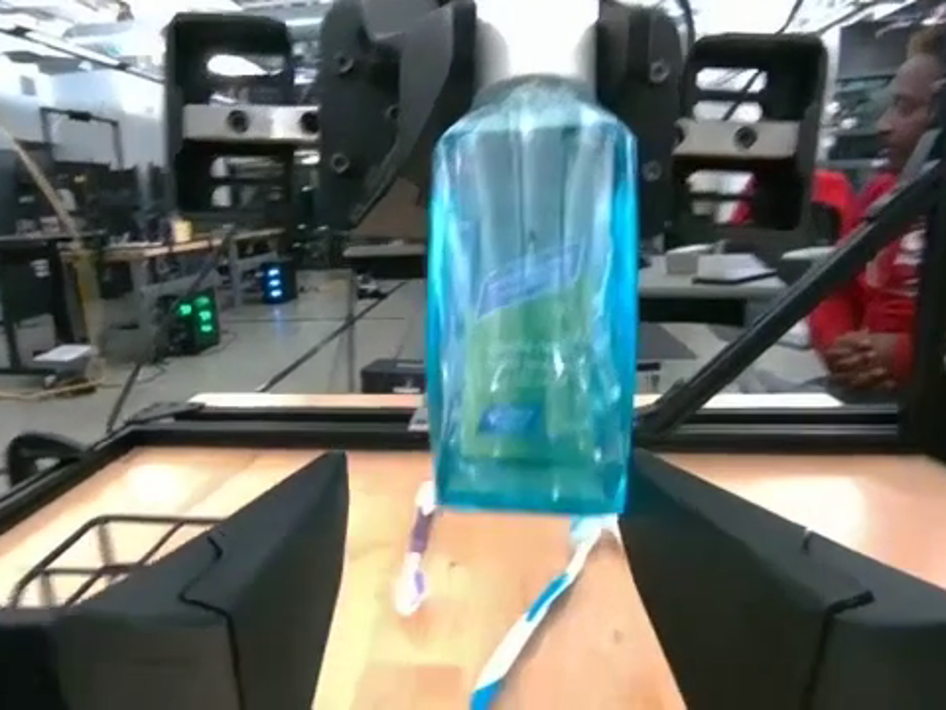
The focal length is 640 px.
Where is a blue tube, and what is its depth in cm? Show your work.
Pixel: (533, 296)
Edge pixels: (532, 77), (532, 511)
Apparent size = 511 - 77 = 434 px
True size ≈ 7.1 cm
Distance = focal length × true size / apparent size = 640 × 7.1 / 434 = 10.5 cm
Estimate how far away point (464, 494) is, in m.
0.105
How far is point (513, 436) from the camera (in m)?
0.102
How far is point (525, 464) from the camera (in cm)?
10.2
